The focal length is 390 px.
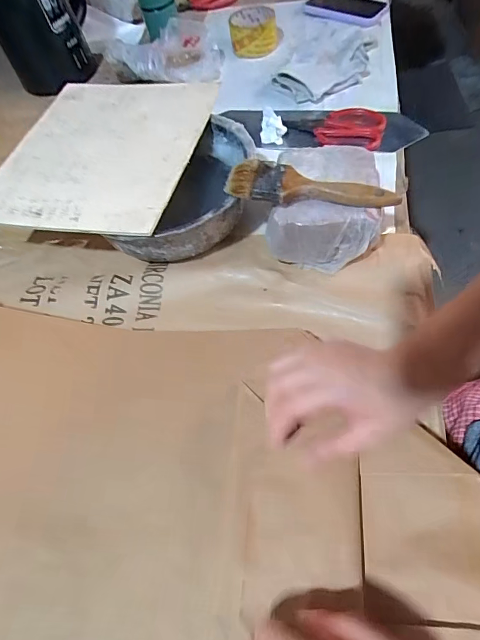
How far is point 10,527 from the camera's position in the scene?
290mm

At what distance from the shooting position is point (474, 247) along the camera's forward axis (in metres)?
1.241

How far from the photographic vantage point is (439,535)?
9.88 inches

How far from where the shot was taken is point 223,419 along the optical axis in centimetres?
32.8

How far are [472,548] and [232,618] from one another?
0.541ft

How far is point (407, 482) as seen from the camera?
10.76 inches

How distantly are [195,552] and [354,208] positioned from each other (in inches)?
13.76

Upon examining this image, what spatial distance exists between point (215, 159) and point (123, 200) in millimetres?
156

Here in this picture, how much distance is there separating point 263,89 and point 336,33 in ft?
0.544

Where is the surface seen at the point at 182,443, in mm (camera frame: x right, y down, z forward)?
(-48, 107, 326)

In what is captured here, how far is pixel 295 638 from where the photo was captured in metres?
0.186

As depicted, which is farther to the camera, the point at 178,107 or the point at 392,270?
the point at 178,107

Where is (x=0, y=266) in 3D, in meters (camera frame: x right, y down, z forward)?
(-0.314, -0.067, 0.534)

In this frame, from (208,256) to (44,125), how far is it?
30.8 cm

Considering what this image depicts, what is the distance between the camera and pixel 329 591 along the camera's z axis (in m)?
0.234

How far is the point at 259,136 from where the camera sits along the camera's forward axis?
24.40 inches

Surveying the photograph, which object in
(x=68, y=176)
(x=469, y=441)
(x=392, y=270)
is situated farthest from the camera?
(x=68, y=176)

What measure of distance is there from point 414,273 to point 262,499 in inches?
11.35

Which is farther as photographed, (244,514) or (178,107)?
(178,107)

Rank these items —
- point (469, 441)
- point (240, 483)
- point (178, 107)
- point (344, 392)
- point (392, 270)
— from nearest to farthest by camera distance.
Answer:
point (344, 392), point (240, 483), point (469, 441), point (392, 270), point (178, 107)

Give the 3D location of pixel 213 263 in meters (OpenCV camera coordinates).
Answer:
(-0.031, -0.066, 0.479)

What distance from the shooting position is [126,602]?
26.4 centimetres

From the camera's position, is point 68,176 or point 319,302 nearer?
point 319,302
